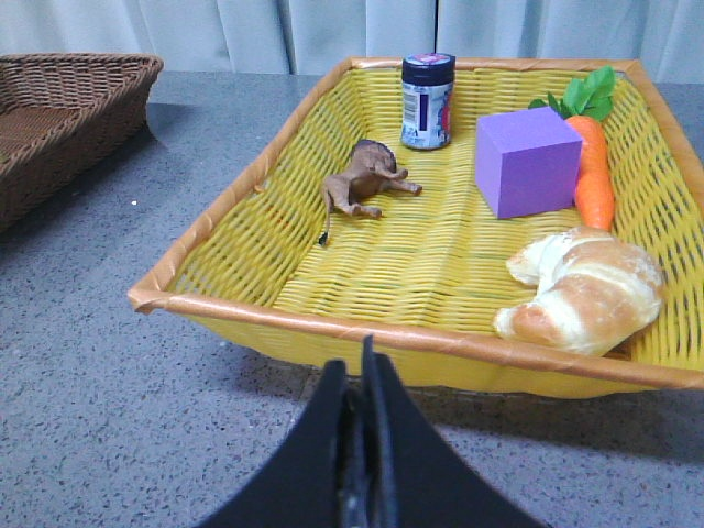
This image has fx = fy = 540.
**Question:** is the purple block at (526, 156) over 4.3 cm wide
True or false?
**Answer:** True.

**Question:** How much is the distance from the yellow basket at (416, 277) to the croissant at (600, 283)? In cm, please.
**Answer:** 12.1

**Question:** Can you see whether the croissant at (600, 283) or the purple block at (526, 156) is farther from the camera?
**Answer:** purple block

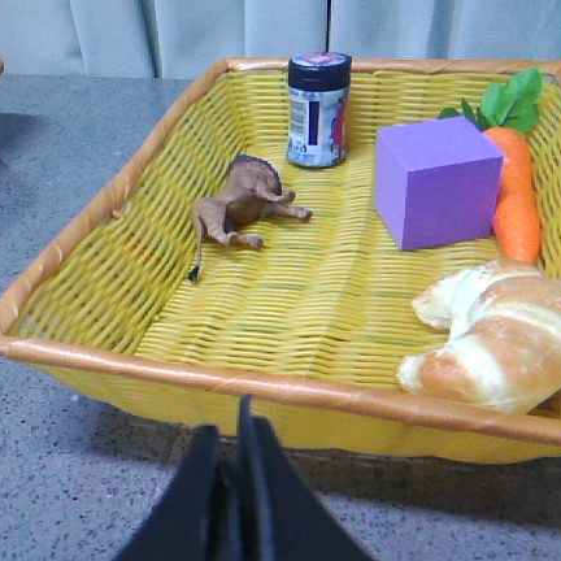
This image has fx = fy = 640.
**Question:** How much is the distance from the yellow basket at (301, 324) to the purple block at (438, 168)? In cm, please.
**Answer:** 12.5

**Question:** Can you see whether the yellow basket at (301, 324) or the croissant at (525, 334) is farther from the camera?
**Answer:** yellow basket

